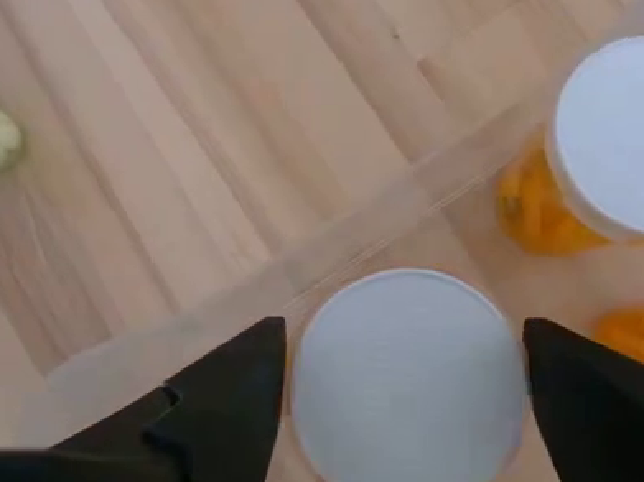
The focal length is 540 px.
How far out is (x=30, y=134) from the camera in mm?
201

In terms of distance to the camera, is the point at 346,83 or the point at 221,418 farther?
the point at 346,83

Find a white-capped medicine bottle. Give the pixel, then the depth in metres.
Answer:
(407, 379), 0.102 metres

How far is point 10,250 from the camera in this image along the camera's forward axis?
19.7cm

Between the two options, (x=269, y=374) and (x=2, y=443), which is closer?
(x=269, y=374)

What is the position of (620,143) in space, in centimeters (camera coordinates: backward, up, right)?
(-11.3, 2.1, 6.6)

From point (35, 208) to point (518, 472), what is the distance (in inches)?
7.54

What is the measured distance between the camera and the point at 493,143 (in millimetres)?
187

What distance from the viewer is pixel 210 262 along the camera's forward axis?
0.191 metres

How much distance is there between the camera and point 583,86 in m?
0.115

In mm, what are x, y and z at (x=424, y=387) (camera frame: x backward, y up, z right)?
(-101, -28, 20)

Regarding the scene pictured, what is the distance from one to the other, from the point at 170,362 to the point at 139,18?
4.96 inches

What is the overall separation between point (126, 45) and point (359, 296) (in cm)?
14.9

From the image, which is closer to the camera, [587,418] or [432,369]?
[587,418]

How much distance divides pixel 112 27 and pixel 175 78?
0.031 meters

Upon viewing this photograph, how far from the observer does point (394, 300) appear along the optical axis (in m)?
0.107

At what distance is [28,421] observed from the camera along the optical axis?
189 millimetres

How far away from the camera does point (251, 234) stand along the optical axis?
0.191 meters
